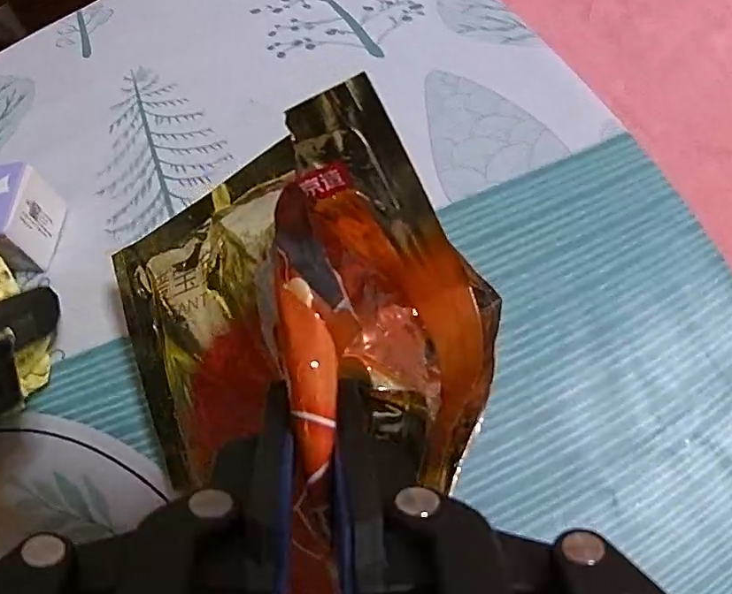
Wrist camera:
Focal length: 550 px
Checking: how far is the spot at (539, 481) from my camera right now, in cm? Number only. 16
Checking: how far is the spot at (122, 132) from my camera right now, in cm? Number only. 23
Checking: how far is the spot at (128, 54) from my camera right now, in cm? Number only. 25
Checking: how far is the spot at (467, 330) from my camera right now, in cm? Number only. 12
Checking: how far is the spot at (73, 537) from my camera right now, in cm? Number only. 16
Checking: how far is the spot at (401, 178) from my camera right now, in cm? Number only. 12
